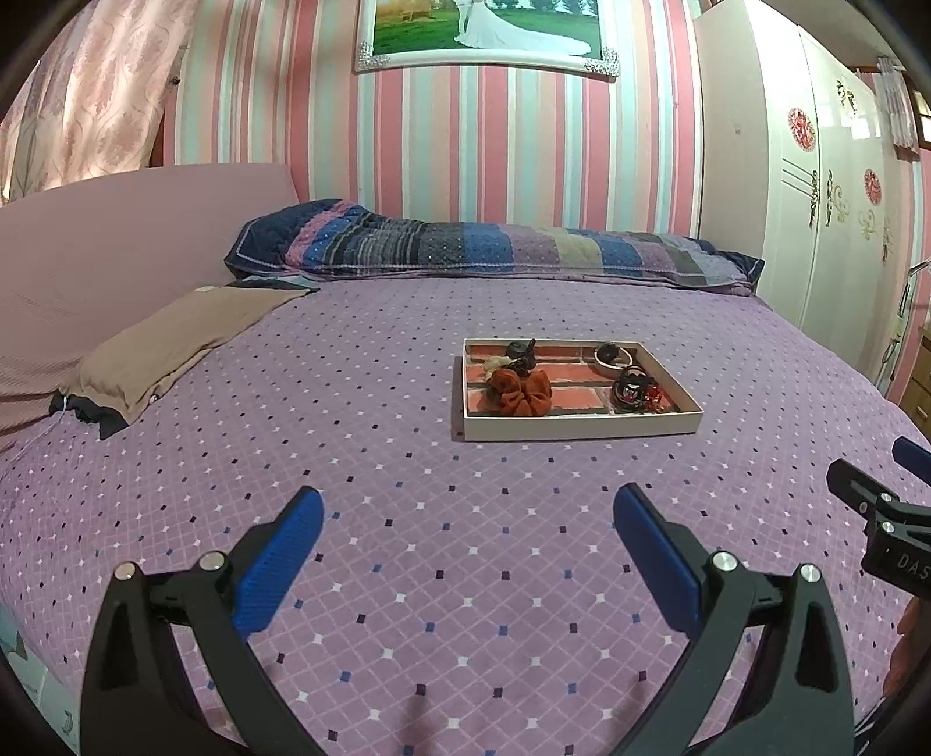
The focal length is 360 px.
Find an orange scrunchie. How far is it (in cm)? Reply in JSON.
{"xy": [528, 397], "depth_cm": 45.4}
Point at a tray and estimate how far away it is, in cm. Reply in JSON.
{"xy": [574, 421], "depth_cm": 41.5}
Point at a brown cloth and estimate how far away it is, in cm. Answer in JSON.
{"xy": [185, 342], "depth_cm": 63.0}
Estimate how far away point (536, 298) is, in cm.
98.2
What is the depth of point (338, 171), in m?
1.59
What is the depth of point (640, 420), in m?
0.42
